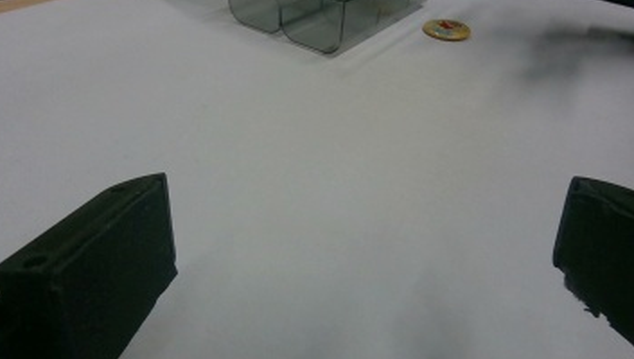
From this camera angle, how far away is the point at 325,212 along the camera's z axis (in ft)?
0.623

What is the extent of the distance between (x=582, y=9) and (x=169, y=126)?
47.9 cm

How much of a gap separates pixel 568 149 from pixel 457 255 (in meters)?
0.125

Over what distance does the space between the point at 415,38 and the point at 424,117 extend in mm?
132

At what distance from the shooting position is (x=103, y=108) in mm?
246

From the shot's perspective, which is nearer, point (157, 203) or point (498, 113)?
point (157, 203)

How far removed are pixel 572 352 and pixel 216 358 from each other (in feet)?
0.427

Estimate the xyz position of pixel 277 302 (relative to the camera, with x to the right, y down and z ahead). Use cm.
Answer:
(-1.5, 4.8, 15.4)

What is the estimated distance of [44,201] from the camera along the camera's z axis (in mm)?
186

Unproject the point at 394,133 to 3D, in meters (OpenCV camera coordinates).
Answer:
(0.048, -0.028, 0.240)

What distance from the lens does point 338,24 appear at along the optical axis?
29.7 cm

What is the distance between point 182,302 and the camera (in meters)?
0.152

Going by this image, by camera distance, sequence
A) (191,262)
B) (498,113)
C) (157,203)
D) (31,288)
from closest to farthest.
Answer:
(31,288)
(157,203)
(191,262)
(498,113)

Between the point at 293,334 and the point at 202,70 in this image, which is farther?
the point at 202,70

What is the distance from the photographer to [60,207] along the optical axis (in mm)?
184

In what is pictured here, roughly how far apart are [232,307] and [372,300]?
0.055 m

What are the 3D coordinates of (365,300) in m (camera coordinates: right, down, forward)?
(0.019, 0.048, 0.156)

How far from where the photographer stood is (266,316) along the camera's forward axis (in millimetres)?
149

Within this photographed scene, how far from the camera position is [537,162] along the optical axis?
22.6 cm

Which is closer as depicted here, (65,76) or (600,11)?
(65,76)

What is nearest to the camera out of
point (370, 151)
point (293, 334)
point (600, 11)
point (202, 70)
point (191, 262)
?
point (293, 334)

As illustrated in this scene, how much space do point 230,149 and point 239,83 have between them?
7.5 cm

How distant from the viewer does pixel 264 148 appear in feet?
0.737
